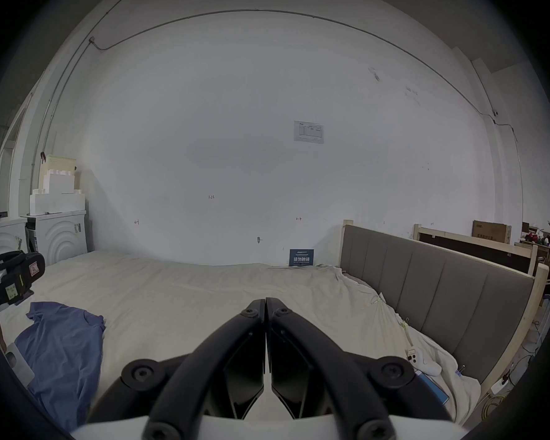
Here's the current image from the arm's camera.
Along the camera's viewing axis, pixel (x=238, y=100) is 110.8 centimetres out.
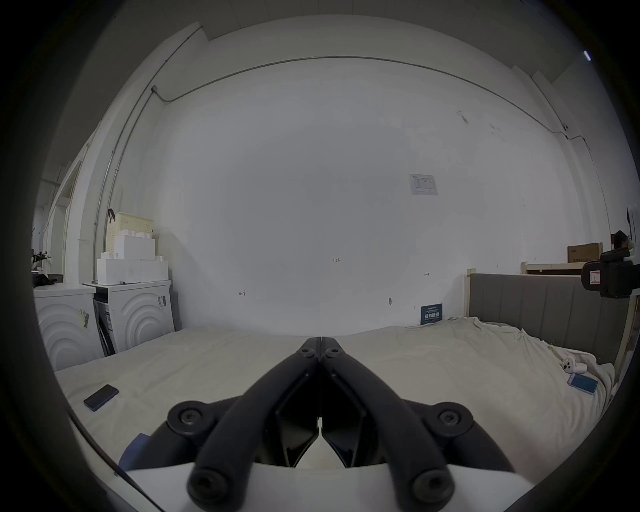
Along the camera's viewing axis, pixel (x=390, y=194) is 118.3 centimetres out.
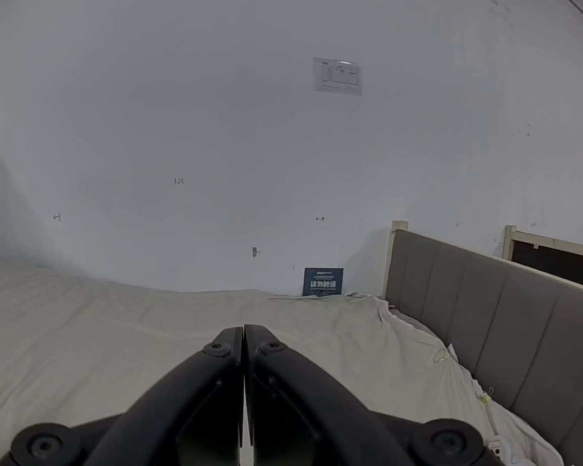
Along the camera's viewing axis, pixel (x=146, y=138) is 106.1 centimetres out.
